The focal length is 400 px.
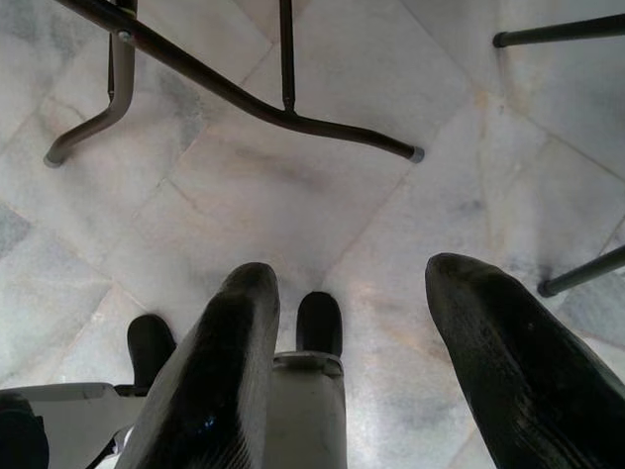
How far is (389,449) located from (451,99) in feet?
1.910

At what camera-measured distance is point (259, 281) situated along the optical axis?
0.087 m

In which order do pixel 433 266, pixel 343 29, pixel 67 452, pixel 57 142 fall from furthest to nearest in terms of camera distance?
pixel 343 29 → pixel 57 142 → pixel 67 452 → pixel 433 266

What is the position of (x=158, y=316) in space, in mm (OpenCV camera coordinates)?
(-252, 135, 662)

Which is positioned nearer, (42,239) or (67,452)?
(67,452)

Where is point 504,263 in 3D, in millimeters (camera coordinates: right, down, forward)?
(313, 48, 650)

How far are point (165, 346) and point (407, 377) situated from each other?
38.4cm

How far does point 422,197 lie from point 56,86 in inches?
27.04

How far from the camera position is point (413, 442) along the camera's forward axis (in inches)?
24.67

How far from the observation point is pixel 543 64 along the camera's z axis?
0.681 meters

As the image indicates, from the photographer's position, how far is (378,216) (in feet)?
2.179

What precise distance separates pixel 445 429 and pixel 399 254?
28.1 cm

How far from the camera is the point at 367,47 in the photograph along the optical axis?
69.9 cm

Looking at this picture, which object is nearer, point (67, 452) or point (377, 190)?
point (67, 452)

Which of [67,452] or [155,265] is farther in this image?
[155,265]

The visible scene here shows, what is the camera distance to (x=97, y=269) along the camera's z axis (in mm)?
680

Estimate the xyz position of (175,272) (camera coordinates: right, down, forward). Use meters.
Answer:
(-0.227, 0.064, 0.670)

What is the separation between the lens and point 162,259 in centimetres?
67.4

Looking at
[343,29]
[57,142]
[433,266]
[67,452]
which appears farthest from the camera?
[343,29]

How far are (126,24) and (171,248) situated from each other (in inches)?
15.31

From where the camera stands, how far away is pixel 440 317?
9.7 cm

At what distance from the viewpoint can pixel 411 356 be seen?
0.639 metres

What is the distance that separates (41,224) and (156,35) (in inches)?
18.95
